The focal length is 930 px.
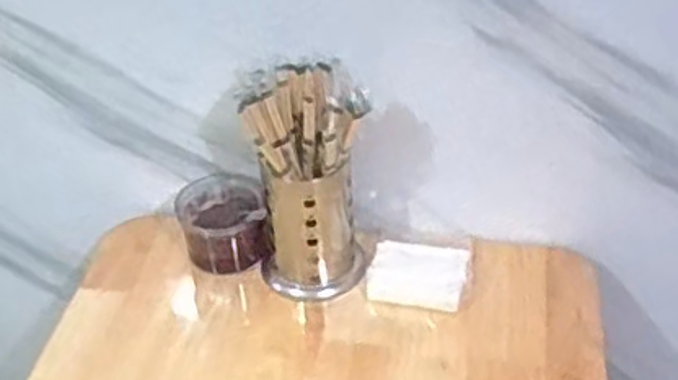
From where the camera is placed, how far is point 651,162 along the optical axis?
104.7 centimetres

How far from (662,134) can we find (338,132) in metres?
0.361

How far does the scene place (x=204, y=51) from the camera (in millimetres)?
1078

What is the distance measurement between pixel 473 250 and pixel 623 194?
19.3 cm

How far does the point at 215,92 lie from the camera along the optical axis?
43.20 inches

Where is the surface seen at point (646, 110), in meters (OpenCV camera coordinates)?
(0.329, -0.086, 1.000)

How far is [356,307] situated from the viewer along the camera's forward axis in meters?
1.049

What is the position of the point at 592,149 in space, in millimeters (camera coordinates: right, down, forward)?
(289, -47, 1065)

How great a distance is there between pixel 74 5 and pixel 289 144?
0.312 meters

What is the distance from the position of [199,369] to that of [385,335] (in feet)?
0.664

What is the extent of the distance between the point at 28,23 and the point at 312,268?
0.443m

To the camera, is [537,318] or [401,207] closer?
[537,318]

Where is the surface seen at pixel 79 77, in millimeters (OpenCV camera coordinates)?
(-318, -137, 1122)

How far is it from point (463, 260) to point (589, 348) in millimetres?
162

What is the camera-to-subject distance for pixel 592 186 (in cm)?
111.4

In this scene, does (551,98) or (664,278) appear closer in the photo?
(551,98)

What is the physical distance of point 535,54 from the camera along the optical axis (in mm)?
985

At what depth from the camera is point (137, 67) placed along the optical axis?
3.615 feet

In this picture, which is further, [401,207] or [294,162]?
[401,207]

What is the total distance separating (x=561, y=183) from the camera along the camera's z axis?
1.129 m

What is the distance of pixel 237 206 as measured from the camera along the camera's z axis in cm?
113.1
